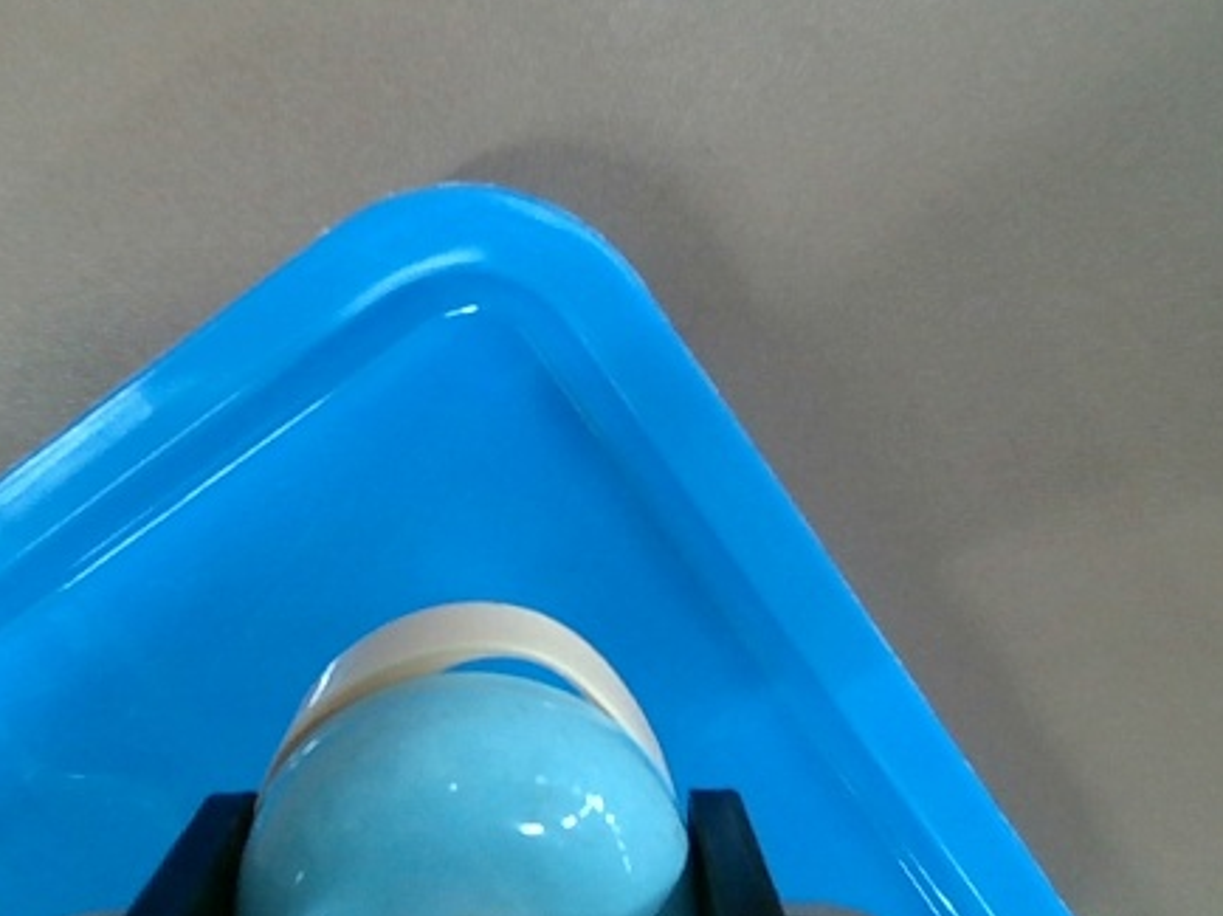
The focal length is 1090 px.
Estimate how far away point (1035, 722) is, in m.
0.241
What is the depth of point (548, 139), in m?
0.209
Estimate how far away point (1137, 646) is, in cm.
23.6
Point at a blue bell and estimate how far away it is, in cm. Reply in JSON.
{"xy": [457, 903], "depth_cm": 11.6}
